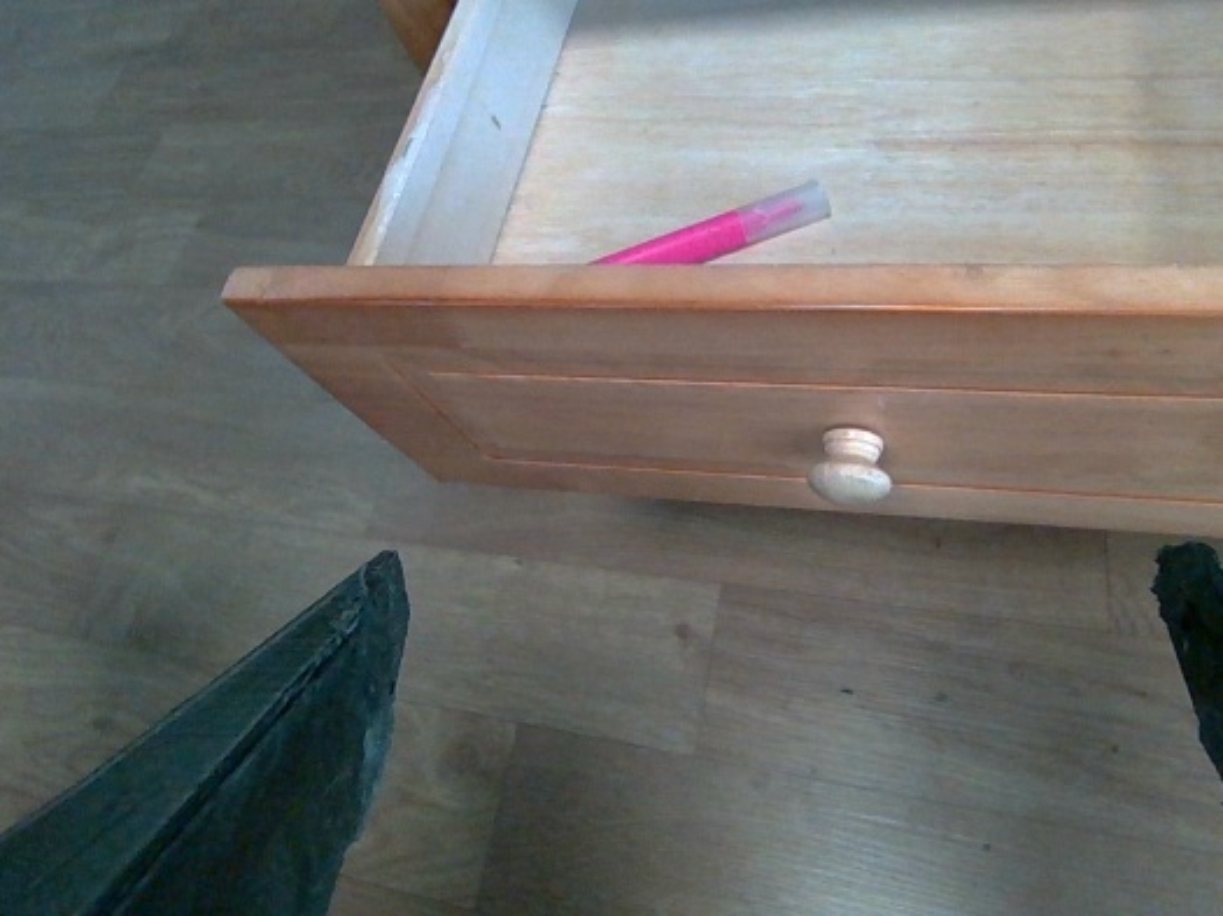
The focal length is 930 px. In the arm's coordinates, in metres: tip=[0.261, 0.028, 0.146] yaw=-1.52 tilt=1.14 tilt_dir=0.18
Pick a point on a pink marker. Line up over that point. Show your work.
Pink marker: pixel (713, 231)
Going straight down, the gripper lands at: (938, 911)
Error right in the image ≈ -0.047 m
Error up in the image ≈ 0.214 m
Image right, in the arm's axes = (cos(yaw), sin(yaw)) = (cos(-1.52), sin(-1.52)) = (0.051, -0.999)
Image up, in the arm's axes = (-sin(yaw), cos(yaw)) = (0.999, 0.051)
Move = error right · image right + error up · image up = -0.047 · (0.051, -0.999) + 0.214 · (0.999, 0.051) = (0.211, 0.058) m
Goal = tip + move = (0.261, 0.028) + (0.211, 0.058) = (0.472, 0.086) m
Distance to move = √(0.211² + 0.058²) = 0.219 m
Lined up to begin with (within 0.02 m)? 0.219 ≥ 0.02, so no
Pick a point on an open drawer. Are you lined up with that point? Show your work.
Open drawer: pixel (879, 392)
Going straight down, the gripper lands at: (938, 911)
Error right in the image ≈ 0.011 m, after correcting for the viewing angle (in raw pixels, the point is left of the landing spot)
Error up in the image ≈ 0.102 m
Image right, in the arm's axes = (cos(yaw), sin(yaw)) = (cos(-1.52), sin(-1.52)) = (0.051, -0.999)
Image up, in the arm's axes = (-sin(yaw), cos(yaw)) = (0.999, 0.051)
Move = error right · image right + error up · image up = 0.011 · (0.051, -0.999) + 0.102 · (0.999, 0.051) = (0.102, -0.006) m
Goal = tip + move = (0.261, 0.028) + (0.102, -0.006) = (0.363, 0.022) m
Distance to move = √(0.102² + (-0.006)²) = 0.102 m
Lined up (within 0.02 m)? 0.102 ≥ 0.02, so no
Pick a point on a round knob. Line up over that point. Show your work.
Round knob: pixel (853, 464)
Going straight down, the gripper lands at: (938, 911)
Error right in the image ≈ 0.001 m
Error up in the image ≈ 0.092 m
Image right, in the arm's axes = (cos(yaw), sin(yaw)) = (cos(-1.52), sin(-1.52)) = (0.051, -0.999)
Image up, in the arm's axes = (-sin(yaw), cos(yaw)) = (0.999, 0.051)
Move = error right · image right + error up · image up = 0.001 · (0.051, -0.999) + 0.092 · (0.999, 0.051) = (0.092, 0.004) m
Goal = tip + move = (0.261, 0.028) + (0.092, 0.004) = (0.353, 0.032) m
Distance to move = √(0.092² + 0.004²) = 0.092 m
Lined up to begin with (within 0.02 m)? 0.092 ≥ 0.02, so no
